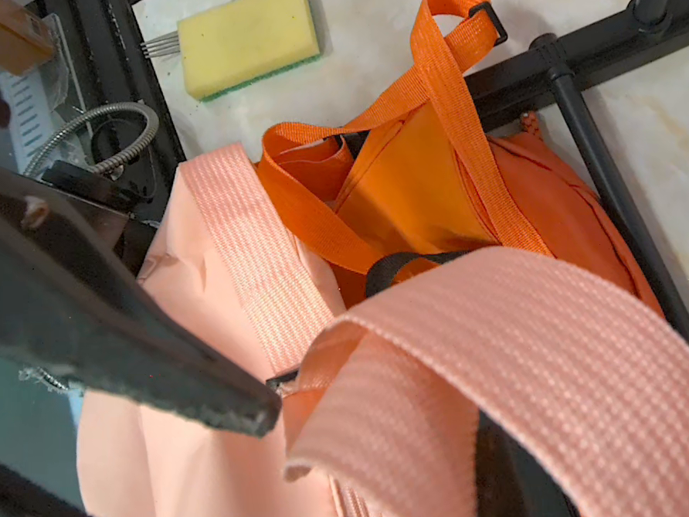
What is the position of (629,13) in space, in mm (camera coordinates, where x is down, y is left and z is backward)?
(-166, -206, -326)

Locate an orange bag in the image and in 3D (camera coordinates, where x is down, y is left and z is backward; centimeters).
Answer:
(432, 185), at (-4.4, -5.9, -33.7)

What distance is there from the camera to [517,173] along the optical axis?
323mm

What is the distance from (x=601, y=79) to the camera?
355 mm

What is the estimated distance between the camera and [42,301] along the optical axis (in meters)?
0.095

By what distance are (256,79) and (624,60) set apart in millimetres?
310

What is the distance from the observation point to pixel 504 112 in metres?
0.364

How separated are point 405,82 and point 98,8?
1.182 feet

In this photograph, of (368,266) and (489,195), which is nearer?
(489,195)

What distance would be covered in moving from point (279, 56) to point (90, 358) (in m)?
0.391

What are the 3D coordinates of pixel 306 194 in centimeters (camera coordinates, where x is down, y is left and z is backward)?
(-4.0, 2.2, -35.3)

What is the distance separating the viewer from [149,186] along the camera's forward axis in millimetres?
476

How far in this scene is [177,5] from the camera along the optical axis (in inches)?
20.33

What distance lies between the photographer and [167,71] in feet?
1.642

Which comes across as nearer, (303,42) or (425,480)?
(425,480)

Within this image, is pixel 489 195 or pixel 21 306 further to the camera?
pixel 489 195

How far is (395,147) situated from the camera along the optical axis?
0.348 meters

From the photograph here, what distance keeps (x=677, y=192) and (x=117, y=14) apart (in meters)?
0.526

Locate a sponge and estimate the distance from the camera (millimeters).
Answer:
(243, 39), 462 millimeters
